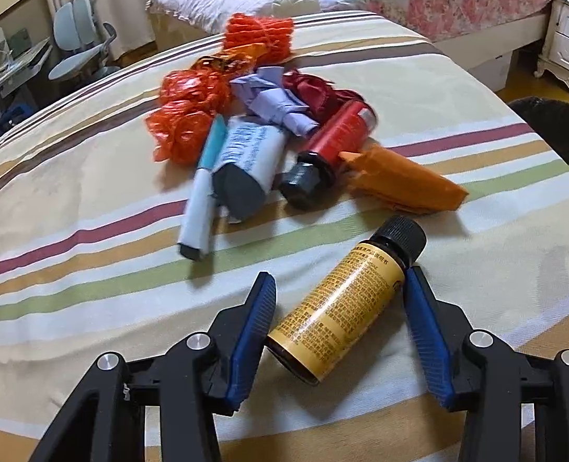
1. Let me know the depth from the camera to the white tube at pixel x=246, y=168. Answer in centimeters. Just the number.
13.8
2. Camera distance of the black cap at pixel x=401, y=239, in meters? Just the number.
0.110
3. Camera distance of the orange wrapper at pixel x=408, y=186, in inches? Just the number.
5.1
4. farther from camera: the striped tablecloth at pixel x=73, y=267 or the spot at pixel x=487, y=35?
spot at pixel x=487, y=35
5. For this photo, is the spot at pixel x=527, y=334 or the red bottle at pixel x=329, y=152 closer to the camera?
spot at pixel x=527, y=334
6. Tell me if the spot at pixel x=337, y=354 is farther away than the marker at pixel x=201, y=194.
No
